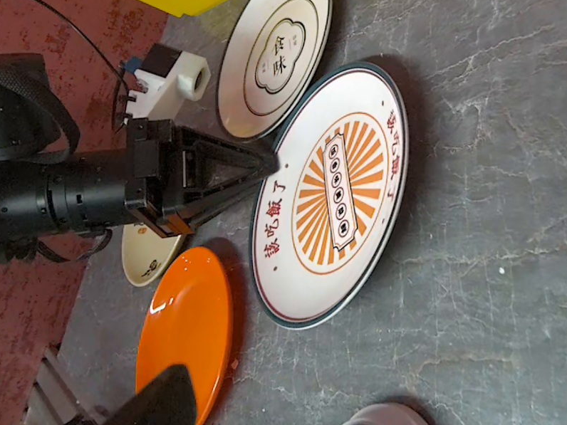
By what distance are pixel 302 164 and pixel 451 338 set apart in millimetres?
185

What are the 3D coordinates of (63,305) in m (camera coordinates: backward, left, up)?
(-0.824, 0.290, -0.112)

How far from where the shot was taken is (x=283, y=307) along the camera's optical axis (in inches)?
14.88

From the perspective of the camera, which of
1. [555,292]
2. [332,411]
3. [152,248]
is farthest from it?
[152,248]

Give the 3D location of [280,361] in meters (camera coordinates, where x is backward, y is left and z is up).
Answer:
(-0.390, -0.004, -0.100)

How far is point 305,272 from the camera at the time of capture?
37.3cm

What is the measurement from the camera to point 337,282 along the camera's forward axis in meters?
0.33

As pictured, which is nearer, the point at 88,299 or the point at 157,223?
the point at 157,223

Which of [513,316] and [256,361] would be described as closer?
[513,316]

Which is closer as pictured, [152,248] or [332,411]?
[332,411]

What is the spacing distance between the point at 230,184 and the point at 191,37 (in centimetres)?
34.9

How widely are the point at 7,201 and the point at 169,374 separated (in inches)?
13.31

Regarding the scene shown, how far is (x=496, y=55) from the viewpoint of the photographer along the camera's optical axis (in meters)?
0.27

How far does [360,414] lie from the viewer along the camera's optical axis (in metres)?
0.29

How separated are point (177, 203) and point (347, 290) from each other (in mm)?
152

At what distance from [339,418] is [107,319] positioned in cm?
40.8

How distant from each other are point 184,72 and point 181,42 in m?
0.29

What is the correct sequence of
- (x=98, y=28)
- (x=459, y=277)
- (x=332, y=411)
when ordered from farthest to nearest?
(x=98, y=28), (x=332, y=411), (x=459, y=277)

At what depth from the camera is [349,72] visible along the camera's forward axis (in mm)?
357

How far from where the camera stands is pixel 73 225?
413mm

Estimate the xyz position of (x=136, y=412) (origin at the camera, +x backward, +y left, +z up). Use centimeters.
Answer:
(-9.9, 2.3, -3.1)

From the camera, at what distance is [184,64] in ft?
1.44

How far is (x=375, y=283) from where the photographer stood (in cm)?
32.4
